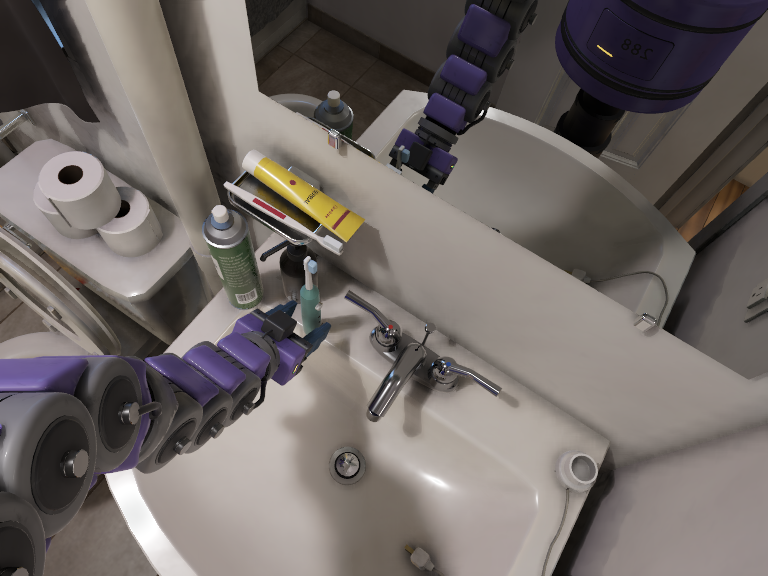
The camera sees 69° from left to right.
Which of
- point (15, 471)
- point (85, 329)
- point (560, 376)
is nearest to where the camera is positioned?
point (15, 471)

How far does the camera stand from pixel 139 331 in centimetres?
143.1

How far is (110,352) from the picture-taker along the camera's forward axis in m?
1.30

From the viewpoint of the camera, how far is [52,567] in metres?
1.53

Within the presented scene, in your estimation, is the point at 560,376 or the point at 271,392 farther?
the point at 271,392

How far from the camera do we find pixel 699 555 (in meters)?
0.58

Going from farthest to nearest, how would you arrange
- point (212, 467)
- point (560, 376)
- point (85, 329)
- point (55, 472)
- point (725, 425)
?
point (85, 329)
point (212, 467)
point (560, 376)
point (725, 425)
point (55, 472)

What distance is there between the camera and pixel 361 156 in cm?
66.0

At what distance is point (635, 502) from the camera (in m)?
0.79

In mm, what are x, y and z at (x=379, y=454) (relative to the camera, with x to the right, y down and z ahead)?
(-8, 278, 930)

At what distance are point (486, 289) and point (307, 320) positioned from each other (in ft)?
0.89

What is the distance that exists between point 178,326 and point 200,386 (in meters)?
0.87

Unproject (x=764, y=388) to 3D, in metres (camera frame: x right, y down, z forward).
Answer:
(0.388, 0.102, 0.568)

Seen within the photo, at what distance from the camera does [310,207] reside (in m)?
0.72

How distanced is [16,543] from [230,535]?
0.59m

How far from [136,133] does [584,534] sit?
1.03 m

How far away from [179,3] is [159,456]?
496 millimetres

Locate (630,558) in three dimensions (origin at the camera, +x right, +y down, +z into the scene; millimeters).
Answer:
(315, 345, 710)

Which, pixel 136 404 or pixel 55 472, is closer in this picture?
pixel 55 472

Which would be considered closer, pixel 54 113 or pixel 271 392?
pixel 271 392

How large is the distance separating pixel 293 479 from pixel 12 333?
139.9 centimetres

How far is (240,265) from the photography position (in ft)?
2.53

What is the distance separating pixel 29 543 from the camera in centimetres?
28.3
